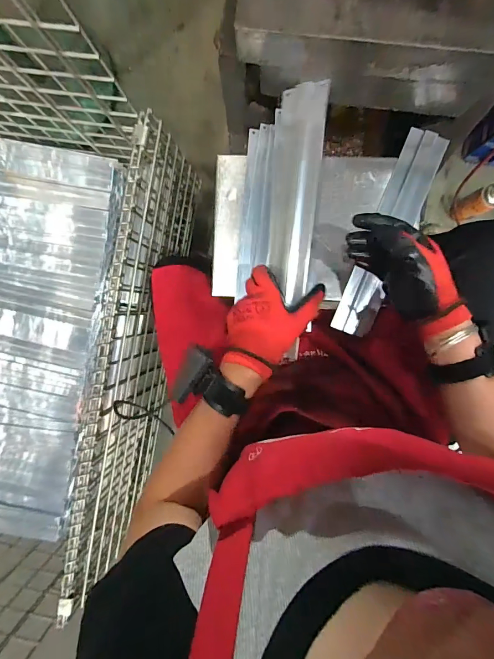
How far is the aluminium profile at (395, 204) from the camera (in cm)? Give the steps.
Edge pixels: (432, 131), (350, 334)
Real size ≈ 34.8 cm
Size in pixels = √((432 - 350)² + (334 - 131)²) = 219 px
Focal length ≈ 360 px
Depth = focal length · real size / size in pixels = 360 · 34.8 / 219 = 57.2 cm
